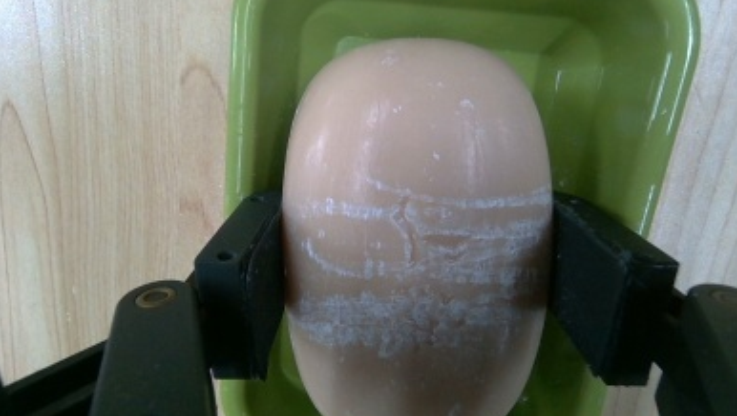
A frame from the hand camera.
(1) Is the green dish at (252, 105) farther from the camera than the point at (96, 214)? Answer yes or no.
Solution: no
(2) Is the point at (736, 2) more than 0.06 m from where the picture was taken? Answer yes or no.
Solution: yes
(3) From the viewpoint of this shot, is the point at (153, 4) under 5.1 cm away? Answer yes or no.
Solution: no
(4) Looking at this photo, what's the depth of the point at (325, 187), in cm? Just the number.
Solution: 7.0
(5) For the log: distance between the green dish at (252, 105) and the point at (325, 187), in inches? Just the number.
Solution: 1.2
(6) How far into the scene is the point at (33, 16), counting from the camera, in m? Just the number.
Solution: 0.122
